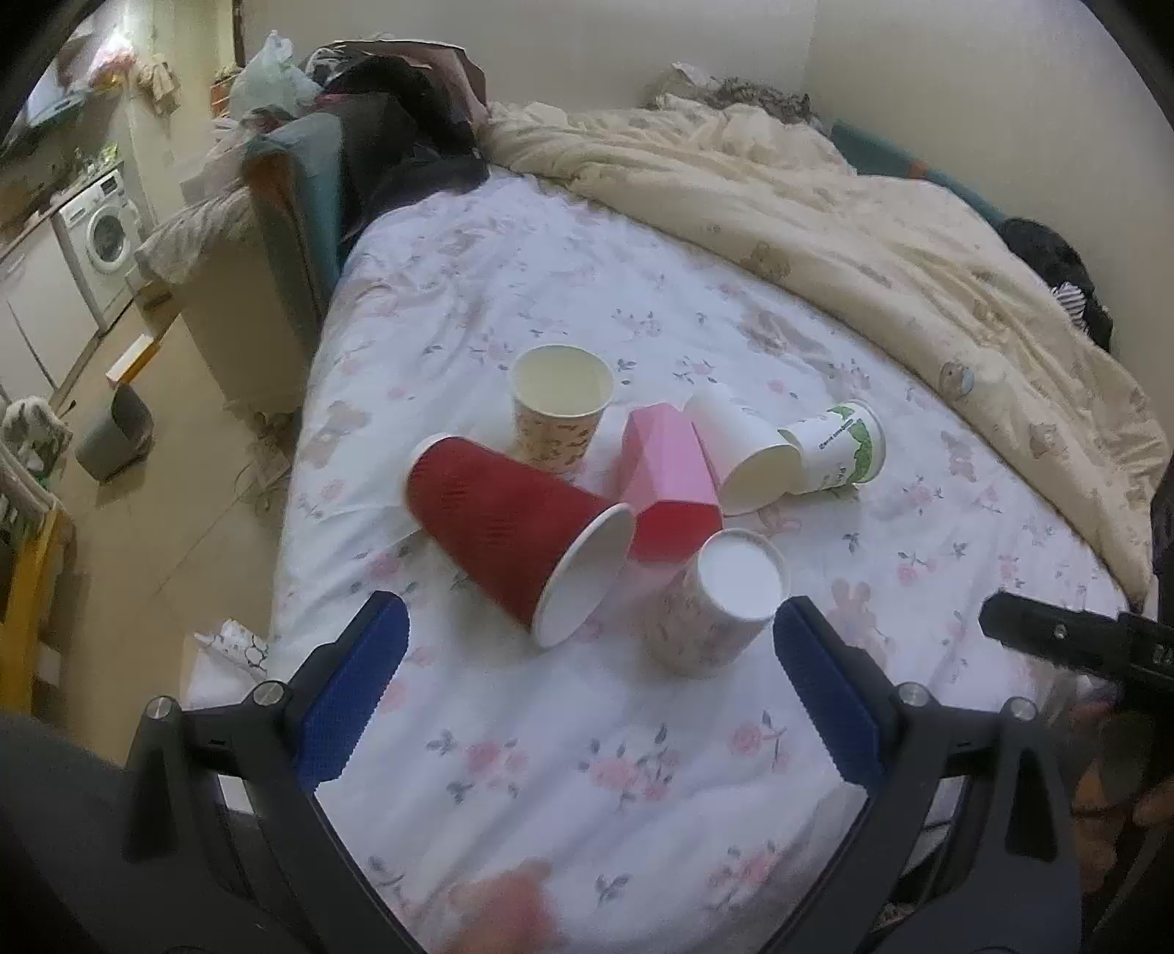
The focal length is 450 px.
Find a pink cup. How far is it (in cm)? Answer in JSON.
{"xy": [666, 481], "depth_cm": 25.5}
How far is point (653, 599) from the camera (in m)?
0.27
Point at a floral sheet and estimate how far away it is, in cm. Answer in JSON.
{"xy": [682, 809], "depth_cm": 18.5}
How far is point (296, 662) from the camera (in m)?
0.20
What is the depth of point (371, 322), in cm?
38.5
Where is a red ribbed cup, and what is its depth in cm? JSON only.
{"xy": [532, 538], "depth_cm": 20.4}
